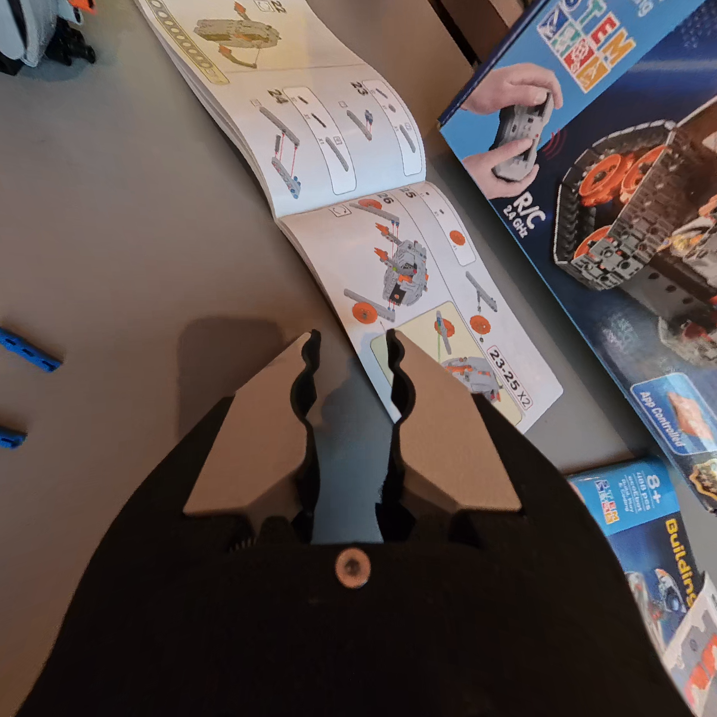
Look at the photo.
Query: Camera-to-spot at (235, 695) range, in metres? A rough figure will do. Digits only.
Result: 0.04
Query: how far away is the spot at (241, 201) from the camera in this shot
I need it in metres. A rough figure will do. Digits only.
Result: 0.17
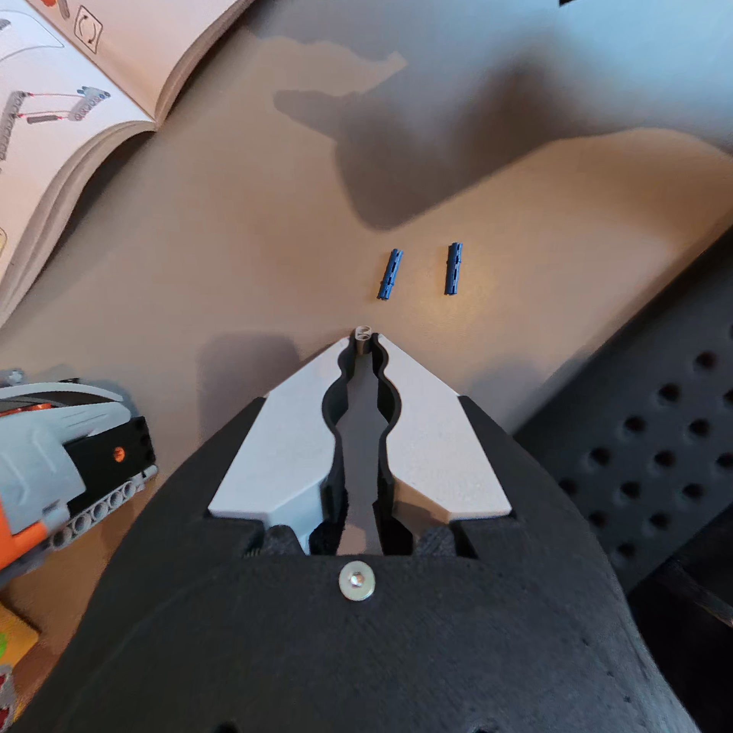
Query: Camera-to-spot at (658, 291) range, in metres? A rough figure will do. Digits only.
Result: 0.16
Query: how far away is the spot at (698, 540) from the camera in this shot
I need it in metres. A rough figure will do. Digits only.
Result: 0.16
